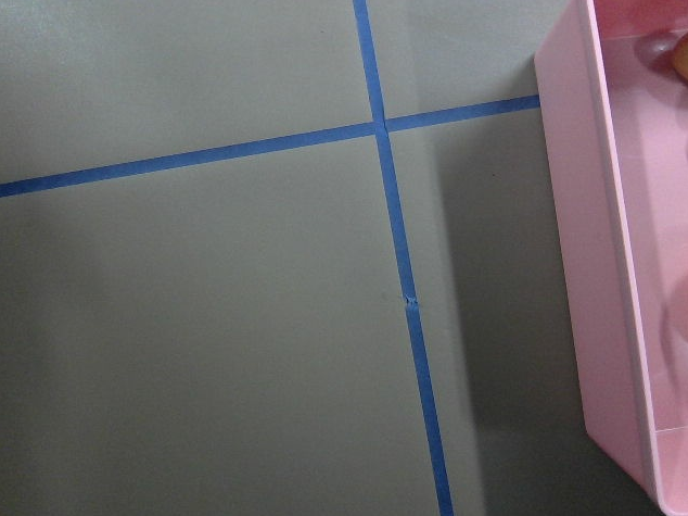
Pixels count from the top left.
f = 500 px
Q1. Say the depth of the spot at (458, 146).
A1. Estimated at 38.4 centimeters.

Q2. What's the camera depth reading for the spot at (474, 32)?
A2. The depth is 38.5 centimeters.

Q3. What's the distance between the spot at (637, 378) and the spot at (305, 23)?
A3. 33.0 centimeters or so.

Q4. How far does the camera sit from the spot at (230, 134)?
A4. Looks like 38.4 centimeters.

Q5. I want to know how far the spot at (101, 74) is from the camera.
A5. 38.4 centimeters, roughly.

